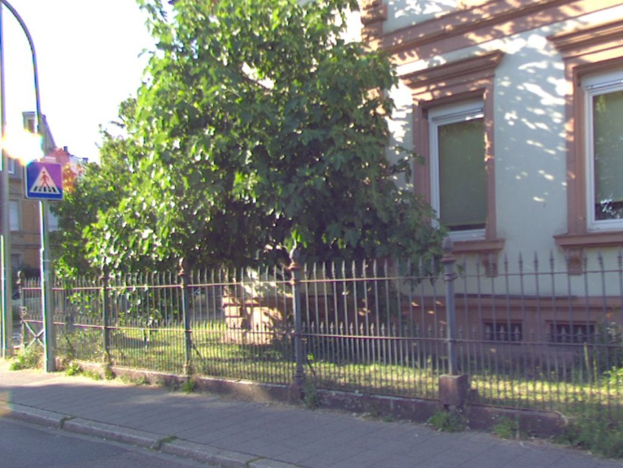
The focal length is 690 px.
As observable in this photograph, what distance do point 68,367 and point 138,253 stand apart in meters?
2.15

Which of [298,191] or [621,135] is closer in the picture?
[298,191]

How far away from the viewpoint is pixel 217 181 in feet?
28.5

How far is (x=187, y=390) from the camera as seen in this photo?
8.84 m

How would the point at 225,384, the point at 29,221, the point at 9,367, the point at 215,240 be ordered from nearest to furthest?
the point at 225,384 < the point at 215,240 < the point at 9,367 < the point at 29,221

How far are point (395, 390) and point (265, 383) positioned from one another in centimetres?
164

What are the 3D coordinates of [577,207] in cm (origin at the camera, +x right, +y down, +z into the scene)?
(341, -32, 869)

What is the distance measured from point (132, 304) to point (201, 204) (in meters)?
2.42

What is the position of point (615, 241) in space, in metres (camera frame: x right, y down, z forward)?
(3.70, 0.09, 8.18)

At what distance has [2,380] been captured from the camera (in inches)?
450

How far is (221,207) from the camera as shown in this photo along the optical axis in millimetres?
8984

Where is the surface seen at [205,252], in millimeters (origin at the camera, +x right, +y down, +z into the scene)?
(-1716, 307, 11293)

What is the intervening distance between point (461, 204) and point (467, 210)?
12 cm

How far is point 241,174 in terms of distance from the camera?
8.40 meters

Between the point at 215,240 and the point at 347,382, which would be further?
the point at 215,240

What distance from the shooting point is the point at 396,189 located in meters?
9.88

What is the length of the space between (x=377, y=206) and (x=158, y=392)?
3.82m

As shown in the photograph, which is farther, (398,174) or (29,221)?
(29,221)

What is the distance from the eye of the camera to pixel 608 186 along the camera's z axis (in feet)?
28.9

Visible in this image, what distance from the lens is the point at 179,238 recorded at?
949 cm

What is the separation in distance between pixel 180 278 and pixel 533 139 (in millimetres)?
5711

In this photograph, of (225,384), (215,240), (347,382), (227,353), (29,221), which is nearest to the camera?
(347,382)

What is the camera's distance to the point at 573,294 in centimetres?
870
